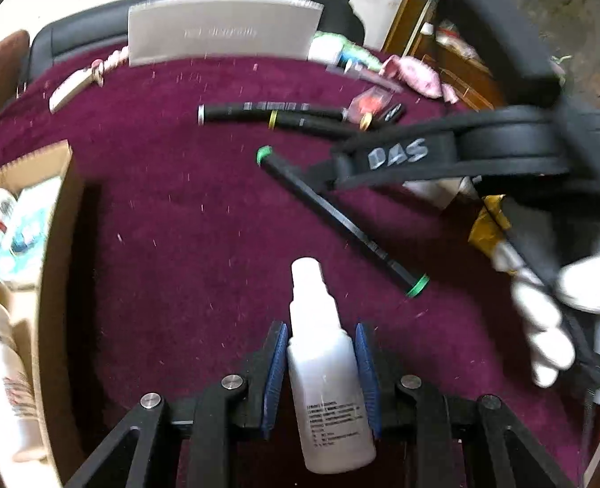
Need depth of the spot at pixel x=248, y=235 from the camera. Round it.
~16 cm.
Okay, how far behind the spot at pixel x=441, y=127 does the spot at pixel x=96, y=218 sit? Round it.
~8 cm.
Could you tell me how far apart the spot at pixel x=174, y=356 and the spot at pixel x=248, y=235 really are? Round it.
~8 cm.
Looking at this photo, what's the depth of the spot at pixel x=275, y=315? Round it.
~14 cm.
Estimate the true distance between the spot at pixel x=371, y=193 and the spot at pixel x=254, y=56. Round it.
~31 cm.
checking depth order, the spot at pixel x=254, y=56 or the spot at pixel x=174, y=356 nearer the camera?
The spot at pixel x=174, y=356.
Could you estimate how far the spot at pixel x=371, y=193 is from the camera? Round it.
~21 cm.
